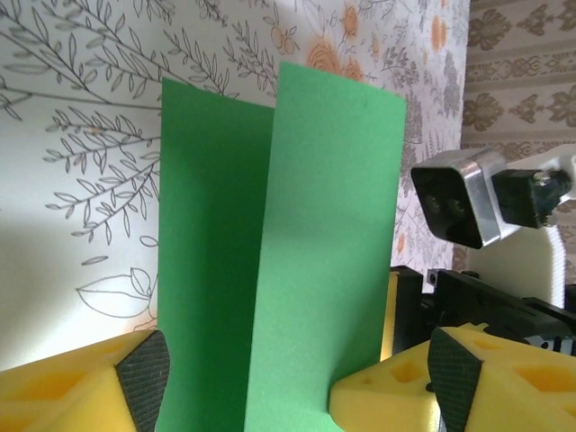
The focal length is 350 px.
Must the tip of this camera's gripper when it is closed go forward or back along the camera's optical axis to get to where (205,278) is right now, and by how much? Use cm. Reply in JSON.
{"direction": "forward", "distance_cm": 4.4}

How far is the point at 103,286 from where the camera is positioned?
0.110 m

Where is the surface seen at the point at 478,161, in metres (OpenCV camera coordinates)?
(0.078, -0.023, 0.146)

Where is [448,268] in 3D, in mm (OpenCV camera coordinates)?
(276, 91, 613)

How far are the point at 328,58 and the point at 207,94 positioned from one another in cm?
10.4

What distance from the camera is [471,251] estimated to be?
0.623 ft

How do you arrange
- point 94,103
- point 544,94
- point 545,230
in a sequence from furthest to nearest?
point 544,94
point 545,230
point 94,103

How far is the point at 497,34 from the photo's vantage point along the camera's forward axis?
2.000 ft

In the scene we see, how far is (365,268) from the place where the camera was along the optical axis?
0.411 ft

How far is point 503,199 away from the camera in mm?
145

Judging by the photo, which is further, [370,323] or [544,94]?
[544,94]

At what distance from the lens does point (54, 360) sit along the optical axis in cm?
7.3

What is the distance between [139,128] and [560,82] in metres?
0.690

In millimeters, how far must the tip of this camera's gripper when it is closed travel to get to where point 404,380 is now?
54

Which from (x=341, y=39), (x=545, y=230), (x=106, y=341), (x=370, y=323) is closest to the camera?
(x=106, y=341)

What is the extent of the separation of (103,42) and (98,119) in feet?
0.074

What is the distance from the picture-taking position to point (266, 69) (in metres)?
0.165

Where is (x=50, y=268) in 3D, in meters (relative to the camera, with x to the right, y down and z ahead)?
(-0.067, 0.015, 0.097)

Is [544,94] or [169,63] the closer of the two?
[169,63]

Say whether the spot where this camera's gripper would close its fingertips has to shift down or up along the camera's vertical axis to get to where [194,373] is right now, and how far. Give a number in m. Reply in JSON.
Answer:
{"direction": "down", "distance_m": 0.028}

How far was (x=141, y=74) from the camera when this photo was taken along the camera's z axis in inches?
4.50

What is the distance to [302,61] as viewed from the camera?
19.0 cm

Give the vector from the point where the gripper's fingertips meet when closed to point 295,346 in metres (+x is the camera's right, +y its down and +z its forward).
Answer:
(0.000, 0.008, 0.020)

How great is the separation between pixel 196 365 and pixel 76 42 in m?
0.118

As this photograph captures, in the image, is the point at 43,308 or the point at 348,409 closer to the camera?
the point at 43,308

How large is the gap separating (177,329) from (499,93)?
68.5cm

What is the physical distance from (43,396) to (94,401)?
1.2cm
